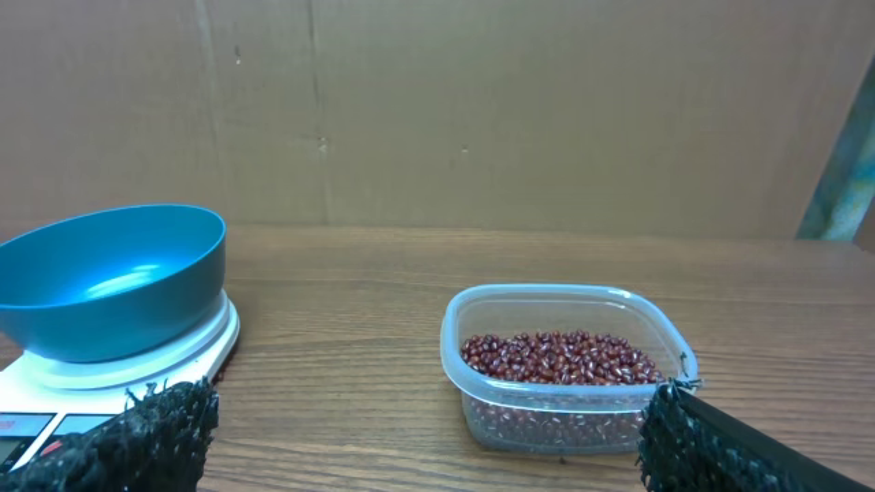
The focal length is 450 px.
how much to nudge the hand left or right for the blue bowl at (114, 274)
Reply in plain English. The TCP must translate sideways to align with the blue bowl, by 0.296m to the left.
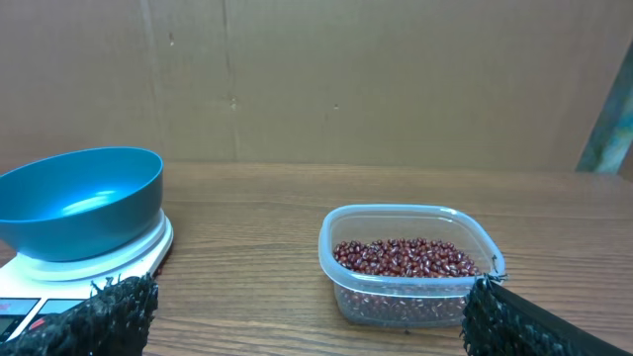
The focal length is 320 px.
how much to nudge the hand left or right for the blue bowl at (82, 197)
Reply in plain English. The TCP must translate sideways to align with the blue bowl, by 0.295m to the left.
